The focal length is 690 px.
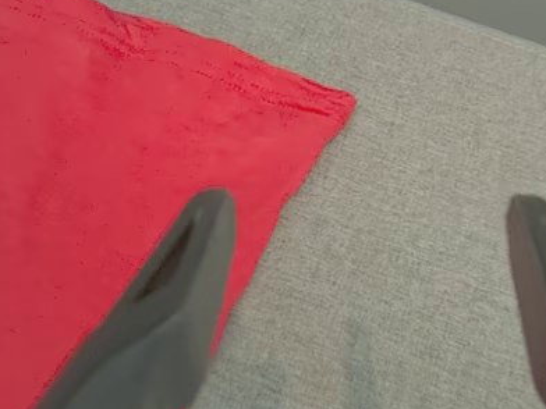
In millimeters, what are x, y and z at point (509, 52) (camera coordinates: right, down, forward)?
(120, -77, 335)

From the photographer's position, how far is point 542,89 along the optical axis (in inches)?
12.82

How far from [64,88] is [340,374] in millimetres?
172

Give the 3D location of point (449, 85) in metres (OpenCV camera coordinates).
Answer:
(0.085, -0.057, 0.323)

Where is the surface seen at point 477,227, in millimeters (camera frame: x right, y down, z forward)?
(90, 11, 296)

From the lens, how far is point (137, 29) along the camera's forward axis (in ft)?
1.06

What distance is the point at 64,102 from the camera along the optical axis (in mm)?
309

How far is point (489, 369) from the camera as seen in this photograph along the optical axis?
10.95 inches

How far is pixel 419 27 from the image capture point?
1.102 ft

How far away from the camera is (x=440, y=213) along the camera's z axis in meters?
0.30

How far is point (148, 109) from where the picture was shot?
309 mm

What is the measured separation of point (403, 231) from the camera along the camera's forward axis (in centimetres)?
29.5

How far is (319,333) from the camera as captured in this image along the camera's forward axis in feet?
0.92

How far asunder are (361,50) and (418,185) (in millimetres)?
75
